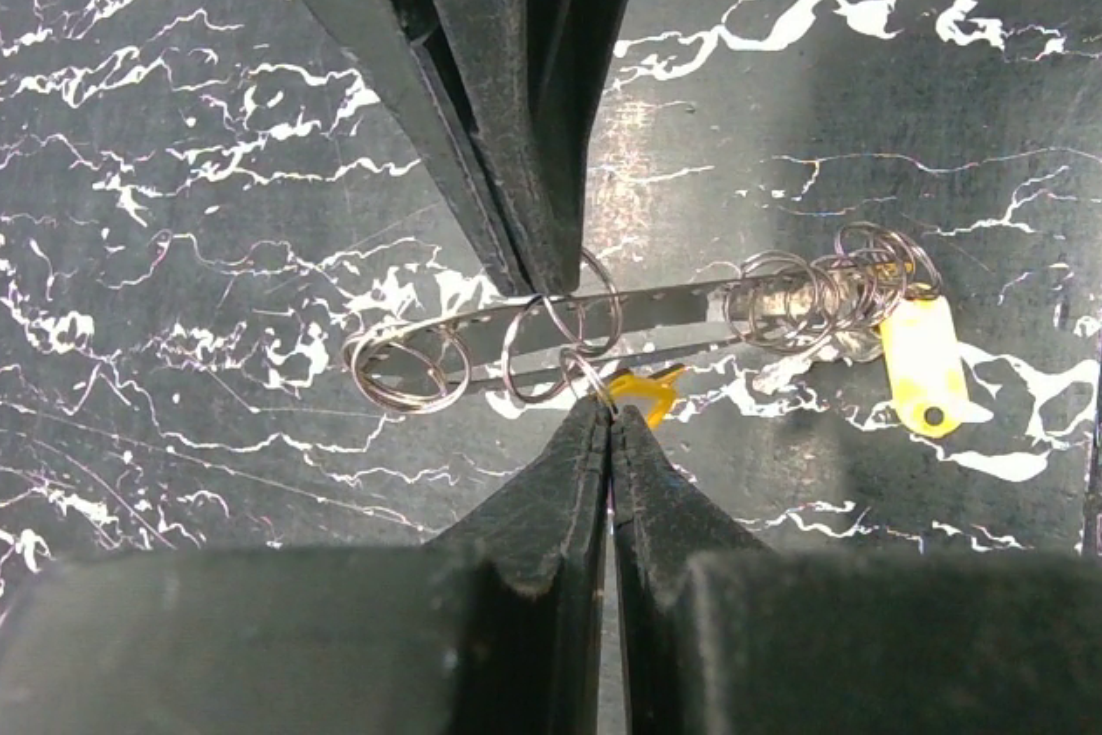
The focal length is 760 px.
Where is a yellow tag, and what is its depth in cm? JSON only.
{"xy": [919, 341], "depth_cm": 24.1}
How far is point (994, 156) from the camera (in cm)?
24.1
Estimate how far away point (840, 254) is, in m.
0.257
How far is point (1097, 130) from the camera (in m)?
0.230
